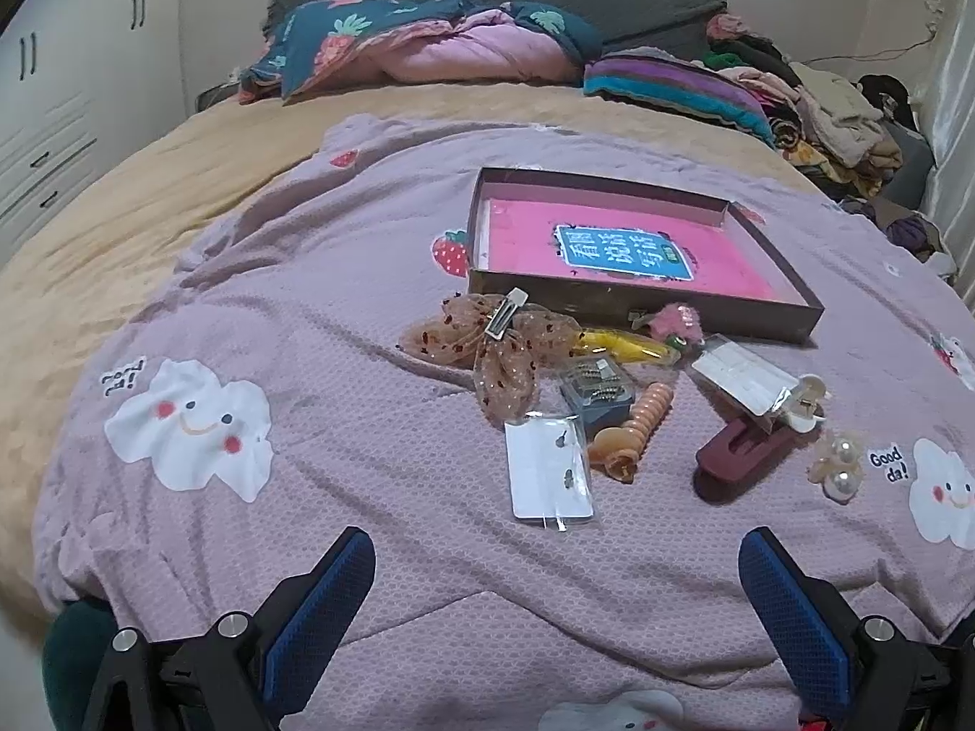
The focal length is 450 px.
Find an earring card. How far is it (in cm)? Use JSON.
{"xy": [547, 472], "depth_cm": 23.0}
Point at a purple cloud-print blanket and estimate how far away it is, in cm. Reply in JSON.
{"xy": [265, 298], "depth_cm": 29.4}
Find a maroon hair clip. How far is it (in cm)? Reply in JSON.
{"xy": [746, 450], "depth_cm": 25.5}
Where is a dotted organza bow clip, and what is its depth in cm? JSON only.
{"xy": [500, 353], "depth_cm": 25.2}
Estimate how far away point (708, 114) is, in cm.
105.2
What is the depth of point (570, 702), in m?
0.178
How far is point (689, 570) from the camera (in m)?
0.210
